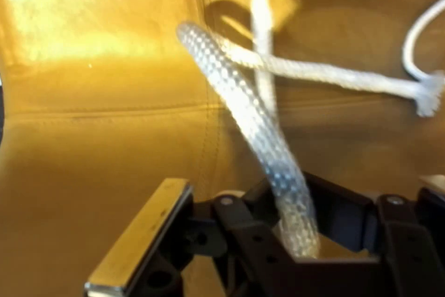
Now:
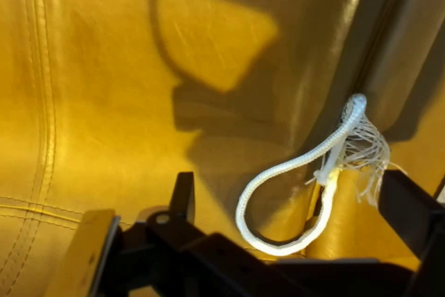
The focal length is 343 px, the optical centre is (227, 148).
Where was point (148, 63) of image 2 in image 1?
out of view
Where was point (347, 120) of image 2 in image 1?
out of view
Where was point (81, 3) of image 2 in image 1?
out of view
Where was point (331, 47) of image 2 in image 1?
out of view
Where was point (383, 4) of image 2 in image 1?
out of view
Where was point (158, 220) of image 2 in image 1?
on the gripper
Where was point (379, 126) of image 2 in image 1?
out of view
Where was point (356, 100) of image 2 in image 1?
out of view
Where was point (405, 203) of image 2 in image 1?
on the gripper
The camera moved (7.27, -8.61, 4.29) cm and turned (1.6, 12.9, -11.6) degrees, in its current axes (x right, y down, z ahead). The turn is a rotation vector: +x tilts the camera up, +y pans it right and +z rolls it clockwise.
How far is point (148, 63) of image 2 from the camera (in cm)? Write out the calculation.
In image 1: out of view, so can't triangulate
Depth ≈ 22.6 cm
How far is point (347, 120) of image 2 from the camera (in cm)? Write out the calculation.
In image 1: out of view, so can't triangulate
Depth ≈ 21.9 cm
